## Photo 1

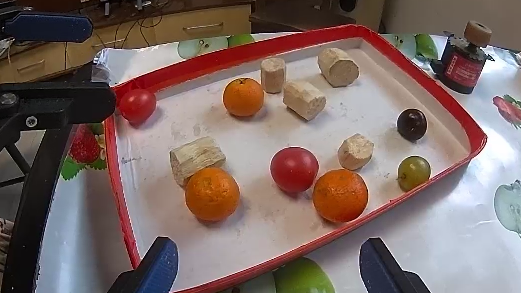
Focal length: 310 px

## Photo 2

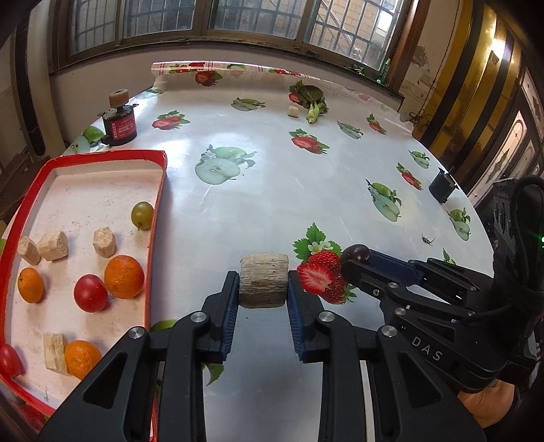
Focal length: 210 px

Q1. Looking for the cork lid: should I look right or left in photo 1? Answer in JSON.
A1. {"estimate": "right"}

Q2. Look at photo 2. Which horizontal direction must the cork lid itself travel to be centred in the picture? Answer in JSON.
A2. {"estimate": "right"}

